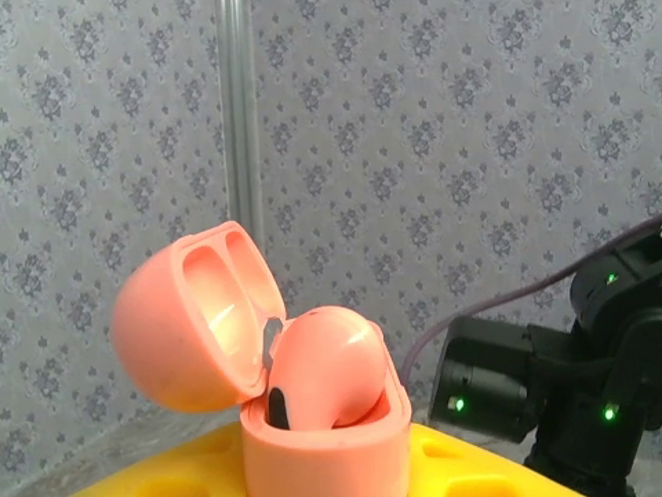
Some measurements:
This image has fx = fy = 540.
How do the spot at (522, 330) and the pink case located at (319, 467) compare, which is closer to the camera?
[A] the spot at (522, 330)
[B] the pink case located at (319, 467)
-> [B] the pink case located at (319, 467)
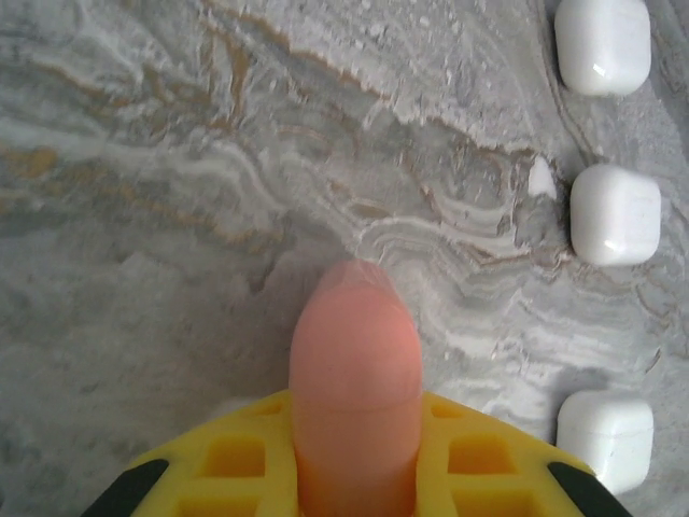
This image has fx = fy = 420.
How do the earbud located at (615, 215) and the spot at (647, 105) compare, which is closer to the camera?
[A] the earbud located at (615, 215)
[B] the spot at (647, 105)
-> [A] the earbud located at (615, 215)
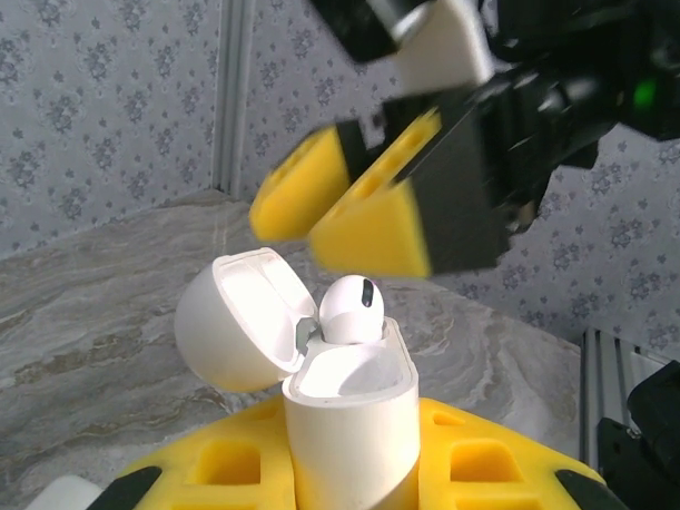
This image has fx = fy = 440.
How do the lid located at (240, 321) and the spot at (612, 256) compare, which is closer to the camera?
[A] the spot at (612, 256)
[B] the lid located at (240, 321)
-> [B] the lid located at (240, 321)
